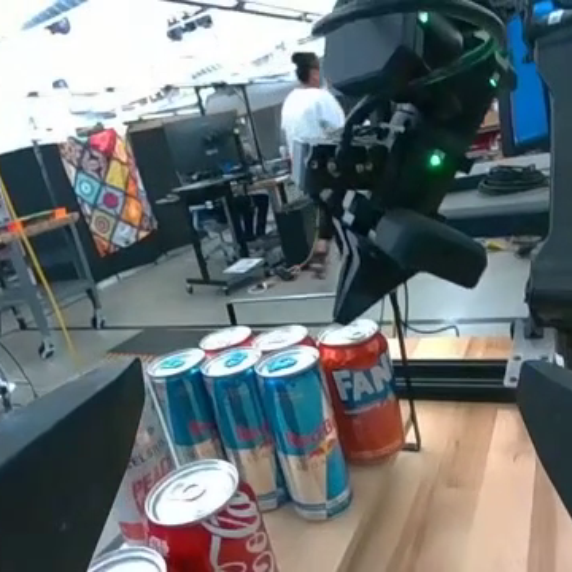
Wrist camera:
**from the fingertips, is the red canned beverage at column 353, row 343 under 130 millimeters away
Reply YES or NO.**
NO.

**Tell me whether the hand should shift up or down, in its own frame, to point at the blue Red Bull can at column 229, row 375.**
Down.

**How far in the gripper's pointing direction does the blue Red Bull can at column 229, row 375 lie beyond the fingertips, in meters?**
0.262 meters.

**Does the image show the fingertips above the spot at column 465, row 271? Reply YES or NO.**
NO.

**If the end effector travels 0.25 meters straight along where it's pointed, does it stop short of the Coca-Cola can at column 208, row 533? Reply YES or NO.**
NO.

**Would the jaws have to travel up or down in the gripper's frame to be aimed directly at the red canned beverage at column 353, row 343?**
Down.

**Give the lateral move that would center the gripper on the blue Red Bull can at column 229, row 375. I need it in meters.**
Left by 0.055 meters.

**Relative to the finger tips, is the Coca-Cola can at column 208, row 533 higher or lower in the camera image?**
Lower.

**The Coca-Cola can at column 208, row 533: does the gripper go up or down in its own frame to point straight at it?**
Down.

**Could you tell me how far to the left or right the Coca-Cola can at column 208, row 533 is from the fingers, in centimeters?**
Left by 5.0 centimeters.

